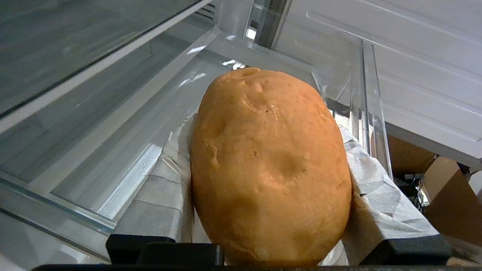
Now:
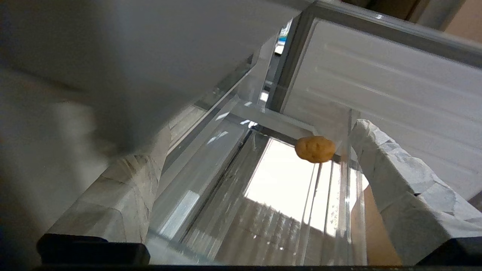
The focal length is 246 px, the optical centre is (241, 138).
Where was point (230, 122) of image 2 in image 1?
[209, 62]
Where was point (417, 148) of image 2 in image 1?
[440, 92]
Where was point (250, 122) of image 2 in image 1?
[236, 64]
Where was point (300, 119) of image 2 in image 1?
[296, 57]
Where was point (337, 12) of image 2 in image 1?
out of view
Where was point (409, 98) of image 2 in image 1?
[444, 21]
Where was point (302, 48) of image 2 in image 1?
out of view
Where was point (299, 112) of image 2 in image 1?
[296, 47]
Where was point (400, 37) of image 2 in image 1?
out of view
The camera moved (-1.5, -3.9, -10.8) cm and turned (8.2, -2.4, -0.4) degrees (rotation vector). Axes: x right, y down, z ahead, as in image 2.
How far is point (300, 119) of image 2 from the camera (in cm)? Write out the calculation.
Same point in image 1: (296, 57)
Lens distortion: small
Without the rotation = (296, 57) rotated by (-8.2, 2.4, 0.4) degrees = (305, 94)
Shift in y = 94 - 119 = -25 px
Pixels from centre = 94 - 138 = -44 px
Depth = (focal length * move down - pixels from centre * move ahead) / shift = (246 * (-3.9) - (-44) * (-10.8)) / (-25) = (-959.4 - 475.2) / (-25) = -1434.6 / (-25) = 57.4 cm
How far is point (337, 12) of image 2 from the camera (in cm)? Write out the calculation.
Same point in image 1: out of view, so can't triangulate
Depth by eye ~ 43.7 cm
